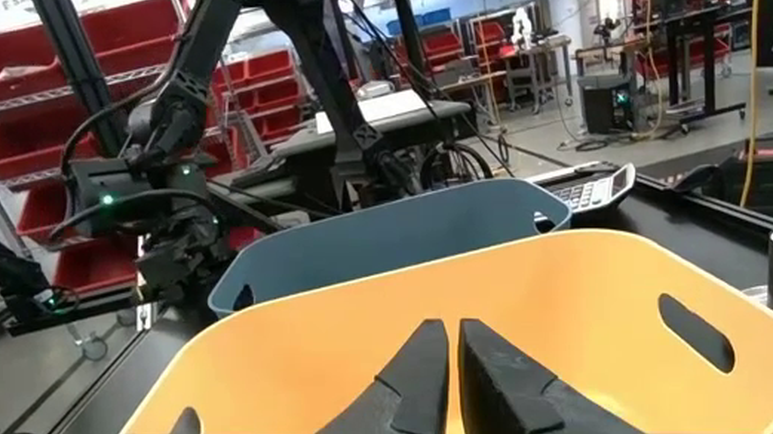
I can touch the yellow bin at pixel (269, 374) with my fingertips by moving nine centimetres to the left, twelve centimetres down and sixteen centimetres forward.
